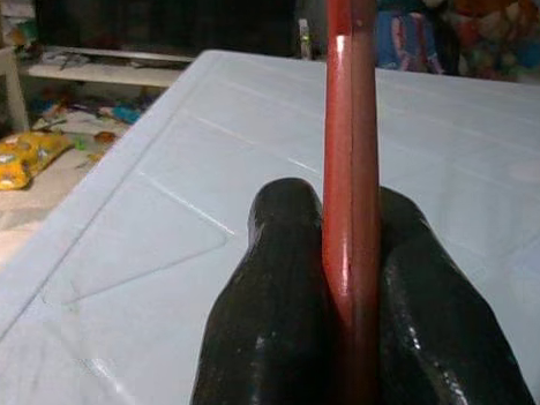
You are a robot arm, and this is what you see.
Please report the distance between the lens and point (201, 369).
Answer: 6.0 cm.
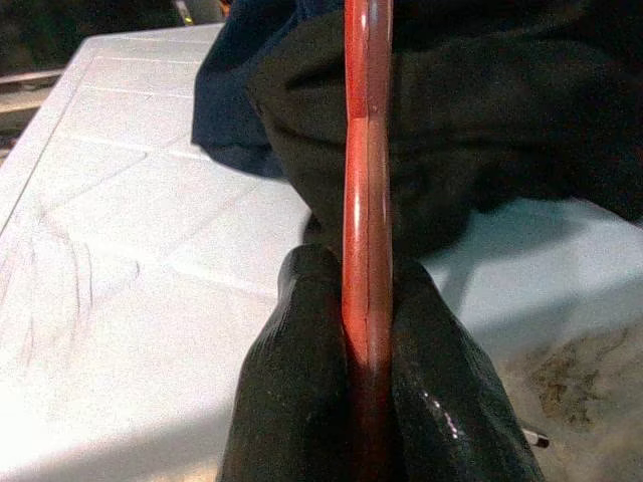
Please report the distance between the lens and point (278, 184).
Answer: 28.4 cm.
